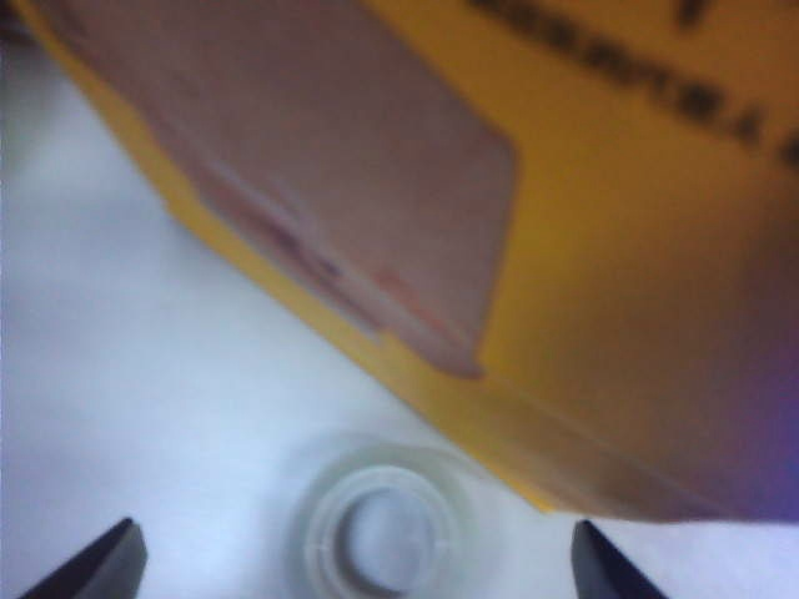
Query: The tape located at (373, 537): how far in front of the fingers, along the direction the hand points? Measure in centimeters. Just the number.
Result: 3.7
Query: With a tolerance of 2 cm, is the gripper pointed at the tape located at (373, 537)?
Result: No
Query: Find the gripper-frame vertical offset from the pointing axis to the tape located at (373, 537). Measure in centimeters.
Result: down by 4.9
